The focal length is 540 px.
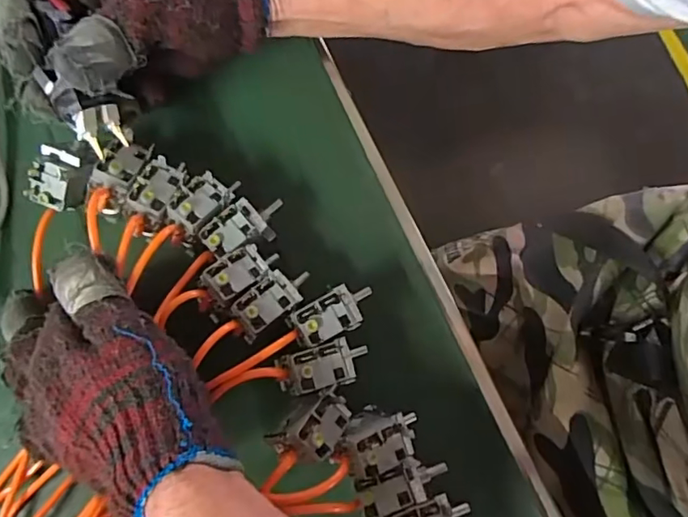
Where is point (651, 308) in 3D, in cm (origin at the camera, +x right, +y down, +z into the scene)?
(22.2, 3.6, 38.7)

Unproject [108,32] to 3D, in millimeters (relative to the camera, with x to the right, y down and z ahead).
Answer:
(-131, -126, 295)

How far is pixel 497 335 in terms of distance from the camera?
16.99 inches

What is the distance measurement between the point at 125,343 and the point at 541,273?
0.323 metres

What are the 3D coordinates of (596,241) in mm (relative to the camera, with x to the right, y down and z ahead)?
(192, -13, 407)

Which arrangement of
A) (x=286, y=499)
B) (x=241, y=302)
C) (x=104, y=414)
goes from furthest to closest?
(x=241, y=302) > (x=286, y=499) > (x=104, y=414)

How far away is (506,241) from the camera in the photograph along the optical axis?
47.6cm

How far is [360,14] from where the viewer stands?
34.5 centimetres

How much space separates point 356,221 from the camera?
0.377m

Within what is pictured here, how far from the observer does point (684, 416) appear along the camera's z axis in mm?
338

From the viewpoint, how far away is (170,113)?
37.4cm

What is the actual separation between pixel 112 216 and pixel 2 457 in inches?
6.90

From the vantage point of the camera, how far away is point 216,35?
327mm

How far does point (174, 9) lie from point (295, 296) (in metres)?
0.179

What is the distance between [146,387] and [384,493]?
0.144m

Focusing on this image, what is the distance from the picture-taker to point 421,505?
0.301m

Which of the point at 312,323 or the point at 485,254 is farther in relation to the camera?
the point at 485,254

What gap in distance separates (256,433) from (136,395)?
0.335ft

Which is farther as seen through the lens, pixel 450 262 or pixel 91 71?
pixel 450 262

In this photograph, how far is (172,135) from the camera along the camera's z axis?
37.5cm

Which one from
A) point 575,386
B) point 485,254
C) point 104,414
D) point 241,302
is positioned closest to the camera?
point 104,414

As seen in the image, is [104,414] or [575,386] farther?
[575,386]

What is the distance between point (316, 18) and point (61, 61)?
157 millimetres
